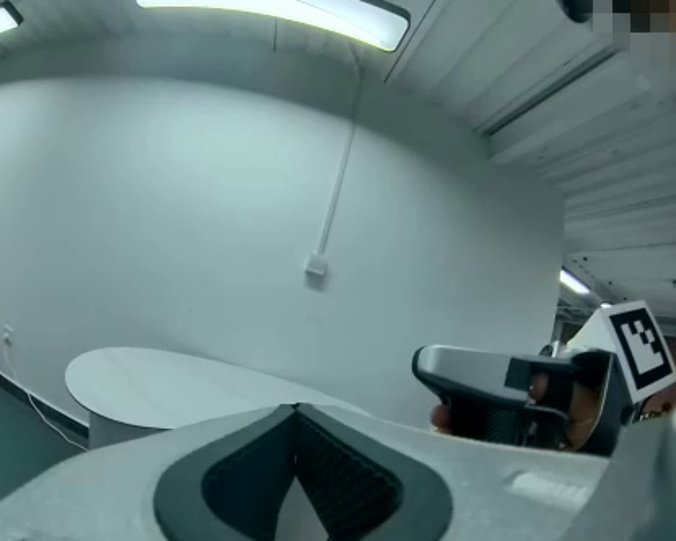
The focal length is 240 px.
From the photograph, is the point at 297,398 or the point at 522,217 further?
the point at 522,217

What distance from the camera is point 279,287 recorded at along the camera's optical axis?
117.5 centimetres

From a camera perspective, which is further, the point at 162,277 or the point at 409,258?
the point at 409,258

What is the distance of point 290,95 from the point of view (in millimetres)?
1260

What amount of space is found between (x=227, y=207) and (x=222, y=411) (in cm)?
92.8

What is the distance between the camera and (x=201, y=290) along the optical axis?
107.3 centimetres

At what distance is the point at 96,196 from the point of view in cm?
94.3

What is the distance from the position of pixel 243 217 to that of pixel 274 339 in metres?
0.631

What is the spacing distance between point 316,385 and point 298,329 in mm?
313

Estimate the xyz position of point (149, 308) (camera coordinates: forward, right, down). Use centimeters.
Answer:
(99.8, -93.4, 18.3)

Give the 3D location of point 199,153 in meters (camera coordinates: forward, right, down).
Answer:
(1.111, -0.709, -0.630)

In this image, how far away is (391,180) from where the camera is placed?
1380mm

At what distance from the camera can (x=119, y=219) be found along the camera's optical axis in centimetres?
98.0

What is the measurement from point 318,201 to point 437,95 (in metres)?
1.146

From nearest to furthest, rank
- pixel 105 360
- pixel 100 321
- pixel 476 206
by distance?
pixel 105 360 → pixel 100 321 → pixel 476 206

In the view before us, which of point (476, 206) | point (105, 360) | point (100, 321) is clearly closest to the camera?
point (105, 360)

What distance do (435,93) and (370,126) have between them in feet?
1.876

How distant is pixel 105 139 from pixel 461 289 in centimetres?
231.7

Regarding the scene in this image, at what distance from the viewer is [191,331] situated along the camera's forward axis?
3.430 feet

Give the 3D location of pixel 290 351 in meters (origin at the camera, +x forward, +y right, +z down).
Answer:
(1.170, -0.231, 0.405)

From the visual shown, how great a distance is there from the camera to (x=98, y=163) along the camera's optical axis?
94.7 cm

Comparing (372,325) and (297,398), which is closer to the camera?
(297,398)

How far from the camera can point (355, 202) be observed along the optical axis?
1311mm
